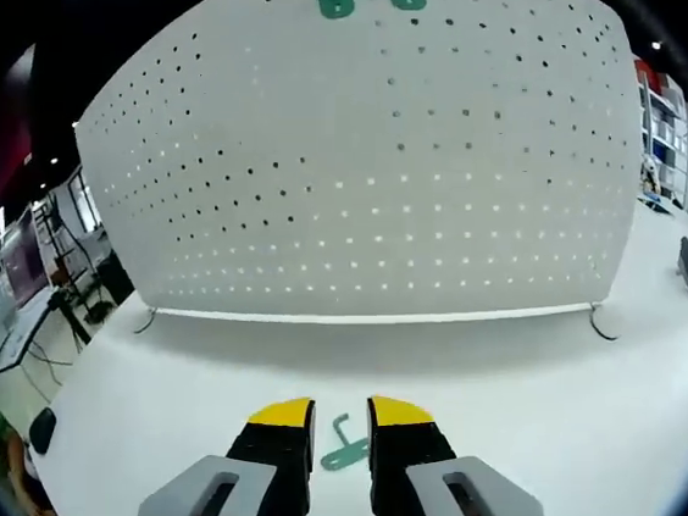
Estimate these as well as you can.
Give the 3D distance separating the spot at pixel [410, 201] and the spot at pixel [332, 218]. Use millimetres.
67 millimetres

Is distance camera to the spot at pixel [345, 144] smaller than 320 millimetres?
Yes

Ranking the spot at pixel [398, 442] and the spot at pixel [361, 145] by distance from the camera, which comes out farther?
The spot at pixel [361, 145]

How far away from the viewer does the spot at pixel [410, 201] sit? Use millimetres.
198 millimetres

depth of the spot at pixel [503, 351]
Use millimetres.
203 millimetres

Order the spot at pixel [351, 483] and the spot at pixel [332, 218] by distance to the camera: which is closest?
The spot at pixel [351, 483]

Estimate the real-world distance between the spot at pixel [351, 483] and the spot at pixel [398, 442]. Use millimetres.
119 millimetres

